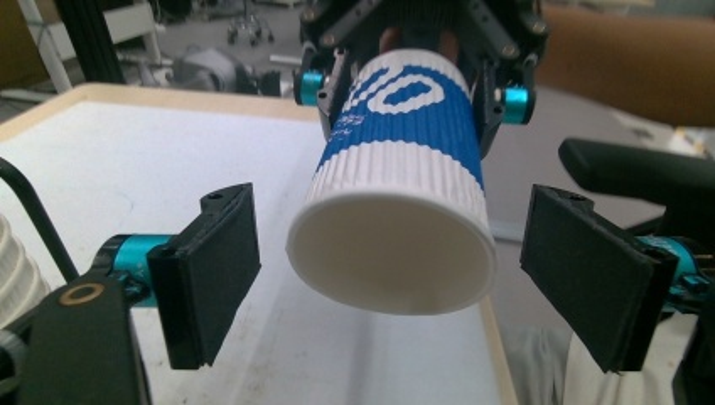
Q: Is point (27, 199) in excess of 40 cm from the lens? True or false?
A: false
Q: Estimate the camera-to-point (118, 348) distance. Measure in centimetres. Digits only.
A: 5.1
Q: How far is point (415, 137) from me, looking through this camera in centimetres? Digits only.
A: 11.3
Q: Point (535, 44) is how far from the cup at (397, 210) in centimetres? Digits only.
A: 12.6
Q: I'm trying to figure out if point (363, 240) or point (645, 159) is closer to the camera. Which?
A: point (363, 240)
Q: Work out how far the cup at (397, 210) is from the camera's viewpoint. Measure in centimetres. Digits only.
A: 9.6
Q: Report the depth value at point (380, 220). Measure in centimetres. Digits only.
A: 9.8
